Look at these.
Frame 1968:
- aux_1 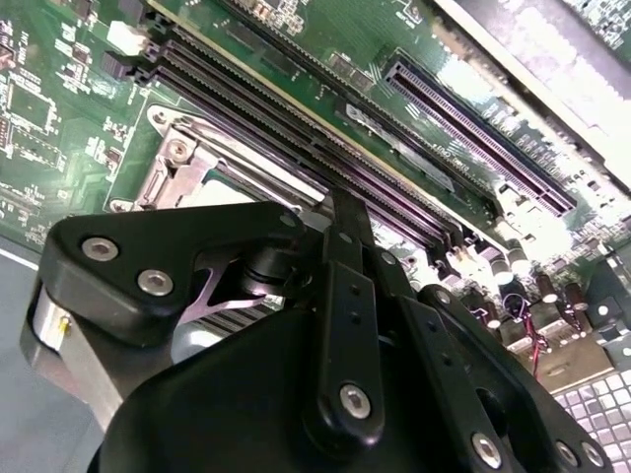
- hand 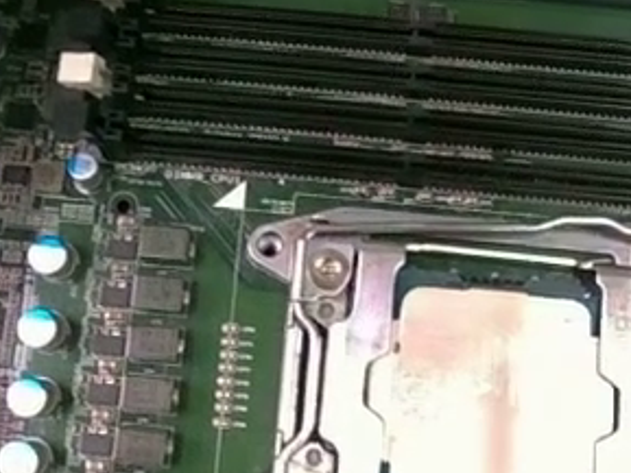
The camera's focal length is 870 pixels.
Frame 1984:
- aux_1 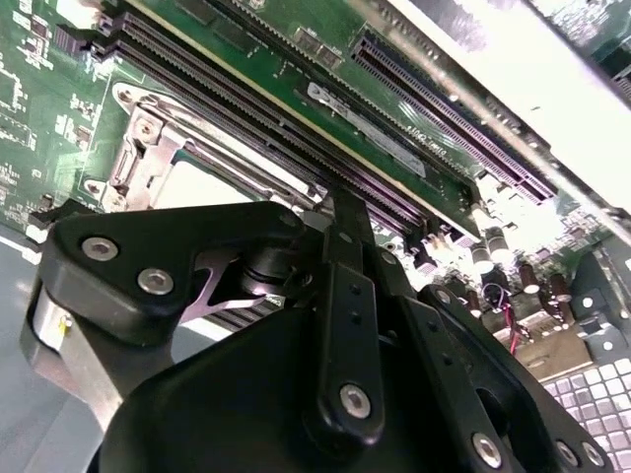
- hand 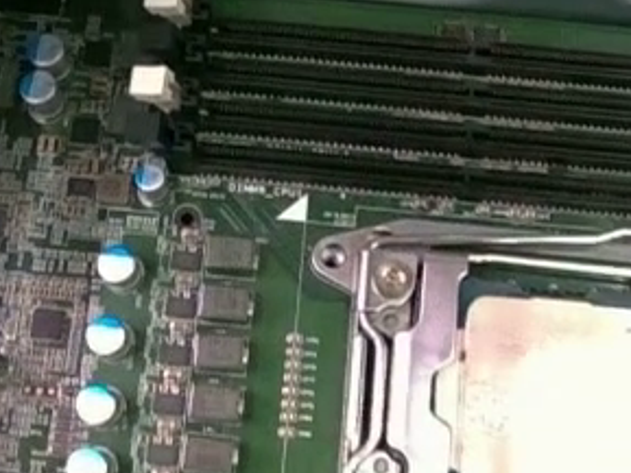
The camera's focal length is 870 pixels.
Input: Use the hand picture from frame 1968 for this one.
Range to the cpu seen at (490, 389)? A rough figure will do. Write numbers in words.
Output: seven inches
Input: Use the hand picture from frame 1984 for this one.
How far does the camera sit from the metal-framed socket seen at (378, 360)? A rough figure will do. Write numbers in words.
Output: seven inches
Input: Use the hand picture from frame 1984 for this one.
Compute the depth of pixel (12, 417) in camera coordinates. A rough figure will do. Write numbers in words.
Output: seven inches
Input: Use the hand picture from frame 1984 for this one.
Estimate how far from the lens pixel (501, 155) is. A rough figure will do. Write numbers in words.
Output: eight inches
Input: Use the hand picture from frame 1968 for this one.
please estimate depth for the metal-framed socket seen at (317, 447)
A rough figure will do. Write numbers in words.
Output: seven inches
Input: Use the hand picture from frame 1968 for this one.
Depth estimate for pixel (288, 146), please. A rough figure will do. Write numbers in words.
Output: seven inches
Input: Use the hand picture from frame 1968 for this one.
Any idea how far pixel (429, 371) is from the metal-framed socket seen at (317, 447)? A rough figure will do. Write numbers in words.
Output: one inch
